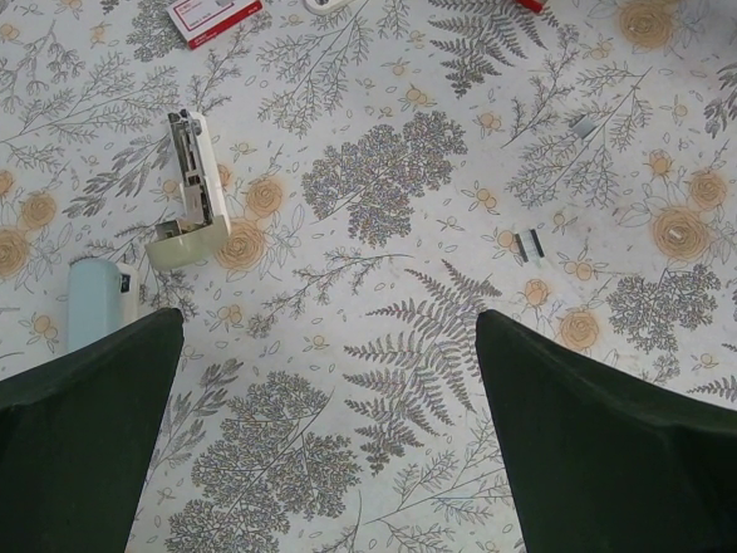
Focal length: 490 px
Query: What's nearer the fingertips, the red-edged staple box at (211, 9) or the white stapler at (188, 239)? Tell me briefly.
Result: It's the white stapler.
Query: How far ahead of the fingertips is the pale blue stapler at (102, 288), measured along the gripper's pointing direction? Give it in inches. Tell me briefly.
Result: That'd be 4.1 in.
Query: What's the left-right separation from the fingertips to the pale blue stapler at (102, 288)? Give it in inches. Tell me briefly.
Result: 5.8 in to the left or so.
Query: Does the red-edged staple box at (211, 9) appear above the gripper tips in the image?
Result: Yes.
